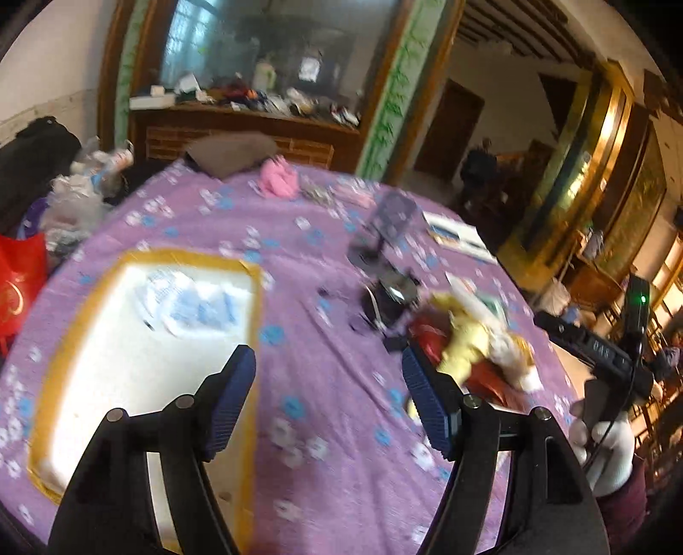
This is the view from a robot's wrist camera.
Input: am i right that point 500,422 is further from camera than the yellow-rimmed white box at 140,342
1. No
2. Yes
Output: 1
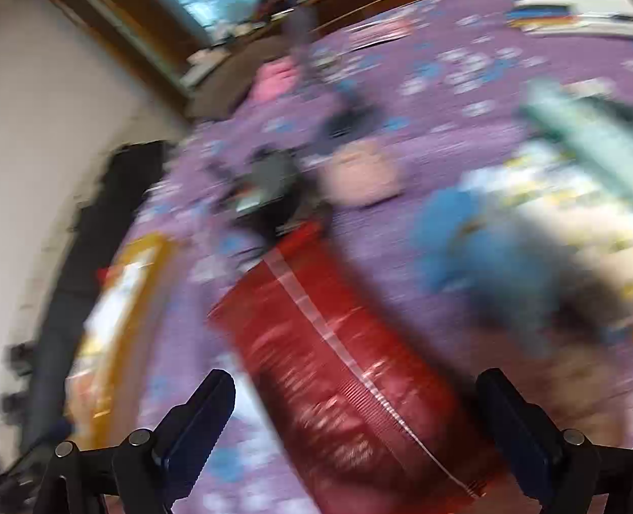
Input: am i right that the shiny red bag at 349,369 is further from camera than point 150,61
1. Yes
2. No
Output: 2
